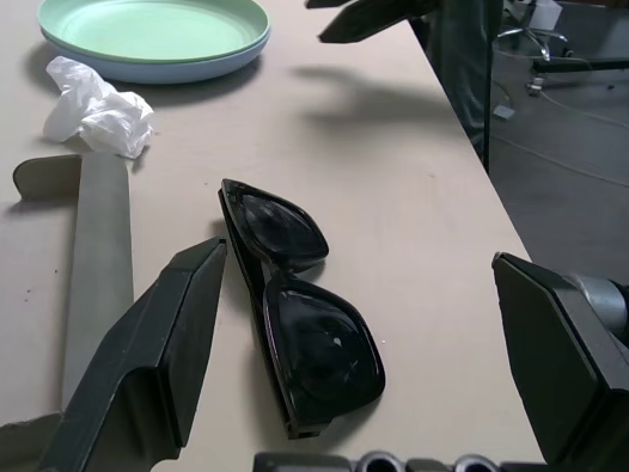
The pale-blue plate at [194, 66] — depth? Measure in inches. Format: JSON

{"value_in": 14.5}

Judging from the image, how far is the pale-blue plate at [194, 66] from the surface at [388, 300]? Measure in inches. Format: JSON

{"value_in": 9.8}

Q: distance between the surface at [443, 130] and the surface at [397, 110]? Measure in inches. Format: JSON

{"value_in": 1.7}

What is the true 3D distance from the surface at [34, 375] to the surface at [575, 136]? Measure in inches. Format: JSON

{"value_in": 91.1}

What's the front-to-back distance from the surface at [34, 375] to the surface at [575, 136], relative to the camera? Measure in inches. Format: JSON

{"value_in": 73.7}

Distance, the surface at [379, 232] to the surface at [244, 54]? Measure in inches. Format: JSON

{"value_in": 8.3}

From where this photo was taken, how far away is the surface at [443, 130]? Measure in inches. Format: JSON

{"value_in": 14.8}

